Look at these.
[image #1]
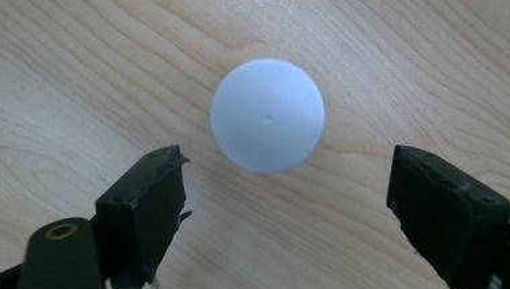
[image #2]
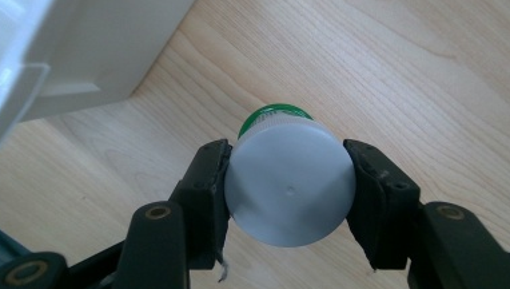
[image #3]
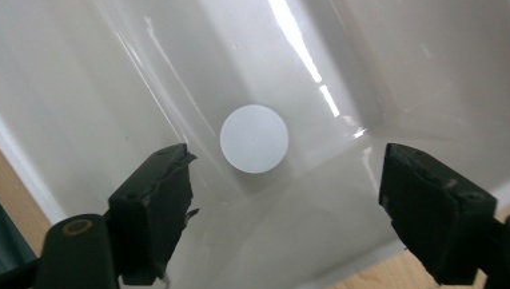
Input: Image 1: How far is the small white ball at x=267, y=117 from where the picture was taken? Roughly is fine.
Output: 10 centimeters
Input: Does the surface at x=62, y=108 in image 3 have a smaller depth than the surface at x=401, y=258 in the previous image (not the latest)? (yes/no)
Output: no
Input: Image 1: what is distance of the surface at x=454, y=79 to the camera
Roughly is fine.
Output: 15 centimeters
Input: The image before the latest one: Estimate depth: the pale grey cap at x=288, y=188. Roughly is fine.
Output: 8 centimeters
